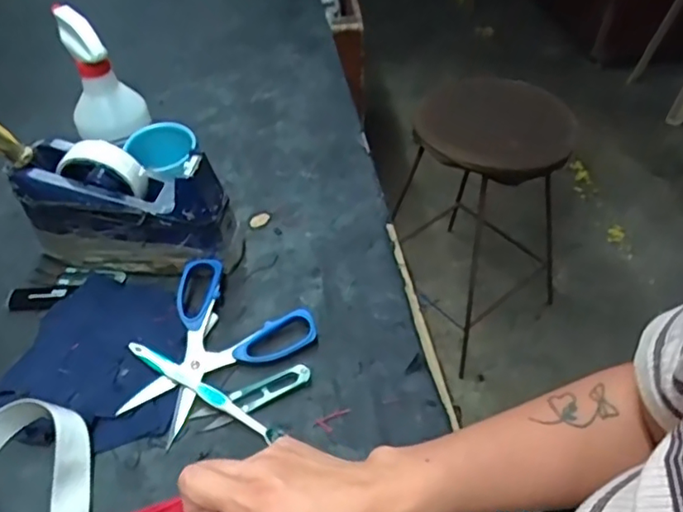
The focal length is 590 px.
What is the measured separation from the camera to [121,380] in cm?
49.9

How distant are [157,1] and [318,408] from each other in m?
0.84

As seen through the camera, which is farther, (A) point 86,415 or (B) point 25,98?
(B) point 25,98

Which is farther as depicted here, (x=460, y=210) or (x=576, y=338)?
(x=460, y=210)

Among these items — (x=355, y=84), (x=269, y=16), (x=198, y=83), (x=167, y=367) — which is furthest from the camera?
(x=355, y=84)

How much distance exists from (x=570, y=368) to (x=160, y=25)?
1.19 meters

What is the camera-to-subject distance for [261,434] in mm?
467

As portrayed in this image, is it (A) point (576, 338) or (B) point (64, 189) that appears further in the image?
(A) point (576, 338)

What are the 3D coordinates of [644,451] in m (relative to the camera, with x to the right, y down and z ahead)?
(0.179, 0.115, 0.350)

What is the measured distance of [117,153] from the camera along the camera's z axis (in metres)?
0.54

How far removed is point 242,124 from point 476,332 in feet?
3.09

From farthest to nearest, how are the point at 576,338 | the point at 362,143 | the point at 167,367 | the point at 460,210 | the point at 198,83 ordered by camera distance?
the point at 460,210
the point at 576,338
the point at 198,83
the point at 362,143
the point at 167,367

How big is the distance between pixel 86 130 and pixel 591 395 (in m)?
0.56

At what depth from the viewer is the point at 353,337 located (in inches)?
21.06

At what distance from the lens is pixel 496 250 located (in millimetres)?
1580

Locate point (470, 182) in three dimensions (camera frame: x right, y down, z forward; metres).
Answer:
(0.352, -0.201, 1.612)

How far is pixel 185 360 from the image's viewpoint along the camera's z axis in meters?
0.51

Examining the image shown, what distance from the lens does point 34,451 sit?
0.47 meters

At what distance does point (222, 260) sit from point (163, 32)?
616 mm

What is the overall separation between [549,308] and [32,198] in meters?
1.33

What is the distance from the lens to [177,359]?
0.51 m

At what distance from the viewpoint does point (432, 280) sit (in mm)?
1634

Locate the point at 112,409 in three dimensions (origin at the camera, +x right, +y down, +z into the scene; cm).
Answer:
(-18.9, 12.7, 48.3)
